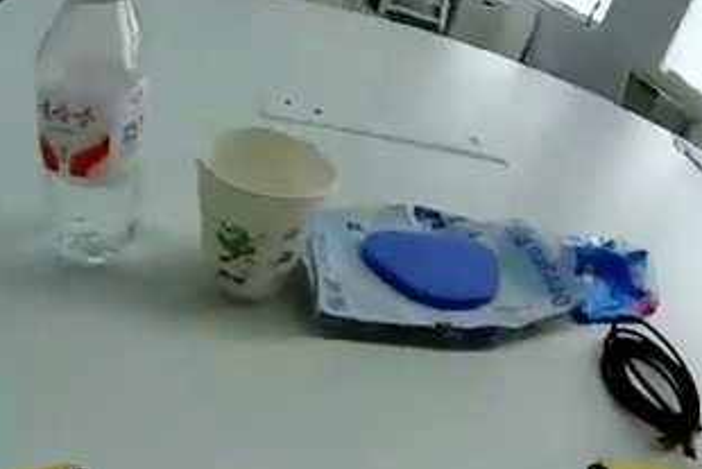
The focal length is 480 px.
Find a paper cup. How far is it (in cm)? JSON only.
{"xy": [261, 209], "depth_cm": 22.4}
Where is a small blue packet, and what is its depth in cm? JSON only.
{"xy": [610, 273], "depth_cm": 39.9}
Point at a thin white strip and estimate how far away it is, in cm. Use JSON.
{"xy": [381, 132], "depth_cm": 49.2}
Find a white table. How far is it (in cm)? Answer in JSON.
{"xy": [279, 427], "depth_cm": 21.9}
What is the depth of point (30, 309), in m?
0.22
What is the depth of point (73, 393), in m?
0.20
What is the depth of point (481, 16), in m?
3.00
